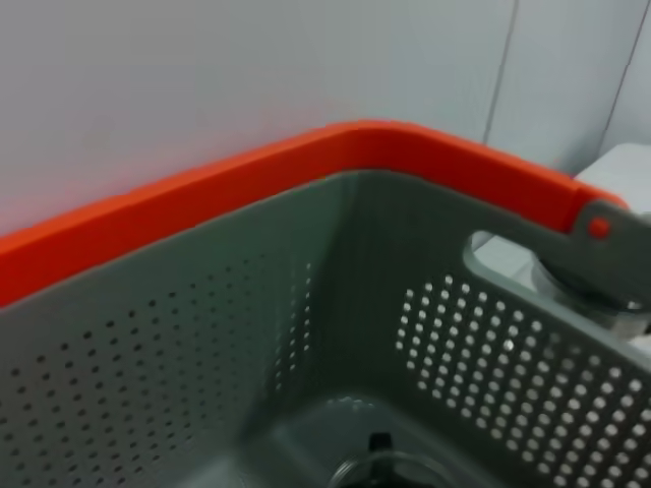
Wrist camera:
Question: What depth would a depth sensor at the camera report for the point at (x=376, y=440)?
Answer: Around 357 mm.

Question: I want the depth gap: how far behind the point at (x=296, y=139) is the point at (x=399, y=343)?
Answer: That's about 80 mm.

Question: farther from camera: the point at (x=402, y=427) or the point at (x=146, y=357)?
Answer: Probably the point at (x=402, y=427).

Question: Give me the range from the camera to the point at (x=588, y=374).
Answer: I'd say 300 mm.

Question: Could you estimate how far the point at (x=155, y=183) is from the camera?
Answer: 258 mm from the camera.

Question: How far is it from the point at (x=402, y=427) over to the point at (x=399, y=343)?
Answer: roughly 59 mm

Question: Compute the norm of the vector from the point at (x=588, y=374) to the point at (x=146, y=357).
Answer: Best guess: 210 mm.

